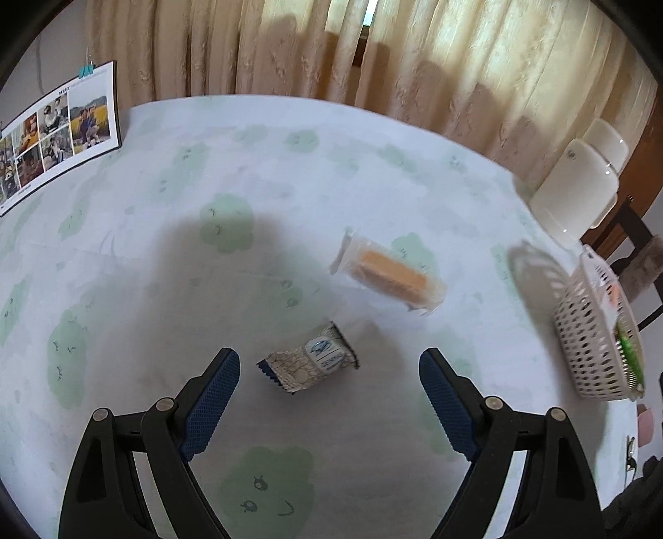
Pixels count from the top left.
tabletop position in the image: (124, 290)
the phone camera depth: No phone visible.
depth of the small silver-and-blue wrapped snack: 0.122m.
